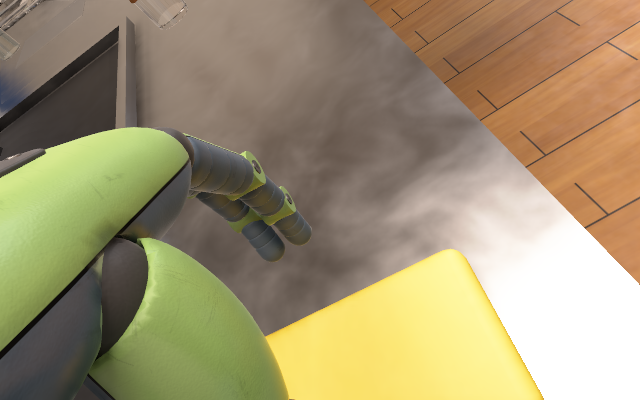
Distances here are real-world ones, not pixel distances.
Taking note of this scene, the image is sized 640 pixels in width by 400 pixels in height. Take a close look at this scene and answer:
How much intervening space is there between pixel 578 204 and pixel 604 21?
0.671 metres

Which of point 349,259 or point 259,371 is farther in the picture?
point 349,259

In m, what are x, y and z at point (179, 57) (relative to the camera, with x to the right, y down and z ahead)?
(-0.171, -0.173, 0.534)

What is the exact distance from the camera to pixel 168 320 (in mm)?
76

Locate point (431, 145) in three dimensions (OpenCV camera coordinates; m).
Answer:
(0.071, -0.035, 0.279)

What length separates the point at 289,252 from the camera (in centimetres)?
28.8

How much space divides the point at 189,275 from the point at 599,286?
18.6 cm

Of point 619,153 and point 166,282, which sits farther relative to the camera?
point 619,153

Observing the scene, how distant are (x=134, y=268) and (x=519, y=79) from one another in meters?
1.561

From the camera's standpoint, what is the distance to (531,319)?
199 millimetres

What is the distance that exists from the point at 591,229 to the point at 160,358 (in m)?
1.222

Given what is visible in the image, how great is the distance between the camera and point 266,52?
440 mm

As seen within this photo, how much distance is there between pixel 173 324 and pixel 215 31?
51.0cm

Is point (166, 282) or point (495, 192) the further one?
point (495, 192)

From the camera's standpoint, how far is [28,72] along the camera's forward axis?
826 mm

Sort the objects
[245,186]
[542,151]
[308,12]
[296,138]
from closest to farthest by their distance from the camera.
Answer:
[245,186], [296,138], [308,12], [542,151]

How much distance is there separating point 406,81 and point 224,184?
0.679 feet

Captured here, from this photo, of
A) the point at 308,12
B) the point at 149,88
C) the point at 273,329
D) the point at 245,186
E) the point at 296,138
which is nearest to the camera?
the point at 245,186

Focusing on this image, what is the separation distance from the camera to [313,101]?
1.185 ft

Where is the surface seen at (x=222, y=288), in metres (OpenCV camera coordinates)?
(-0.020, 0.018, 0.088)

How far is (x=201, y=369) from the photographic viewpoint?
0.257 feet

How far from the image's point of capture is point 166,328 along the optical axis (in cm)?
7.5

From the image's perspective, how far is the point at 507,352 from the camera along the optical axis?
0.171 meters
